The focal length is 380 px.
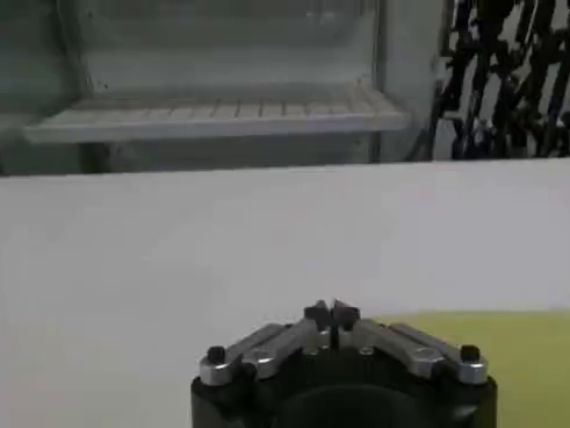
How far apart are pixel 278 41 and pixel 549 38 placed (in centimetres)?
74.0

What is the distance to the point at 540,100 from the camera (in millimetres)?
1042

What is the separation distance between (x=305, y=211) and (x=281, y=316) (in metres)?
0.149

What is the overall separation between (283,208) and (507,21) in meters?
0.872

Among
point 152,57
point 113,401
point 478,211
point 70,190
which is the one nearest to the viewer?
point 113,401

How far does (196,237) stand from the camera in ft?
1.154

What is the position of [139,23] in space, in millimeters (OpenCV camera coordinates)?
(-415, -545, 1127)

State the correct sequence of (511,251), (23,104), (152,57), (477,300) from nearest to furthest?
(477,300) → (511,251) → (23,104) → (152,57)

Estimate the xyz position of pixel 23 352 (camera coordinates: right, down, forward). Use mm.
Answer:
(-161, 86, 244)

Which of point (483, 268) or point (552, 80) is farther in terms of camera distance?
point (552, 80)

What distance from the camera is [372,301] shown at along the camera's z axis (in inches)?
10.63

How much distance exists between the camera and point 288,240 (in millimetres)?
344

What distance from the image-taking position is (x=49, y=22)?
107.1 cm

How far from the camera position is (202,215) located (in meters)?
0.388

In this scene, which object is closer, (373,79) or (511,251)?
(511,251)

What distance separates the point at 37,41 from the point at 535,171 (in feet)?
3.816

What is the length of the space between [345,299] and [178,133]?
732mm

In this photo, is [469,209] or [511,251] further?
[469,209]

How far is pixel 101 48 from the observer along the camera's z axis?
1.153 metres

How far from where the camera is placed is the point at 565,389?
20.0 cm

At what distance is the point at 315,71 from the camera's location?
3.935ft

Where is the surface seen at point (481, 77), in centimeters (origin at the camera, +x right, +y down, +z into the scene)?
(51.5, -35.8, 97.5)

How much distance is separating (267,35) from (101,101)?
1.675ft
